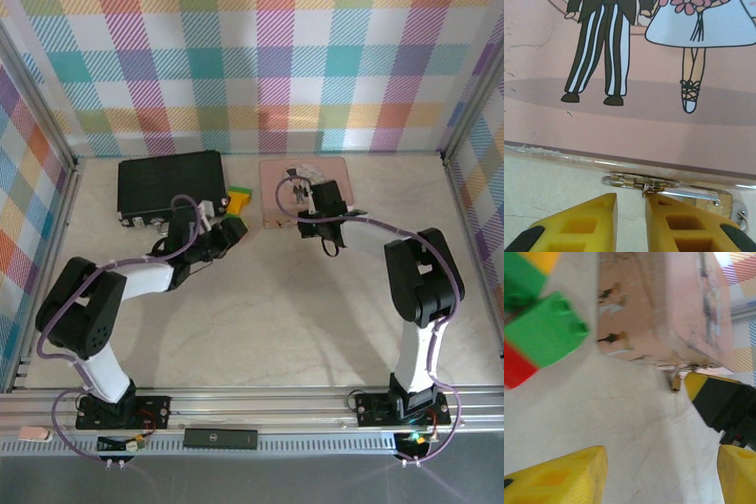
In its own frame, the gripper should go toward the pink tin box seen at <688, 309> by 2.8 cm to the right and 4.5 cm up.
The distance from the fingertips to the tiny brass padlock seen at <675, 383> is 23.1 cm.
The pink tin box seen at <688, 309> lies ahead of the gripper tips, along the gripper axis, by 14.0 cm.
